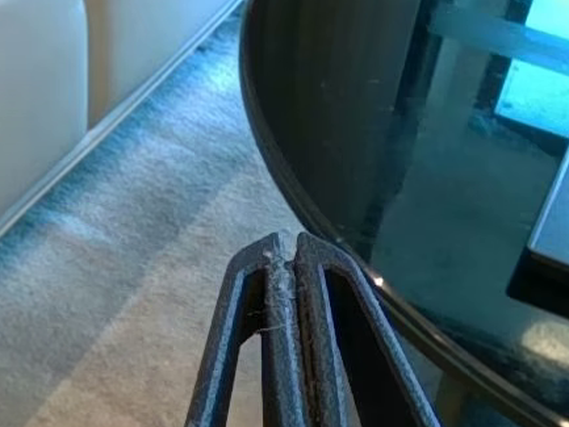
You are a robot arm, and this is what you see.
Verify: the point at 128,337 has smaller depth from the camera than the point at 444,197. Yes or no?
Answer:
no
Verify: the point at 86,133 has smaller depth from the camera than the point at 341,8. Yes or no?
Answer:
no
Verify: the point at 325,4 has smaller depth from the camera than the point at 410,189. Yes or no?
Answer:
no
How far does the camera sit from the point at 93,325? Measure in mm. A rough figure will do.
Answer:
1062
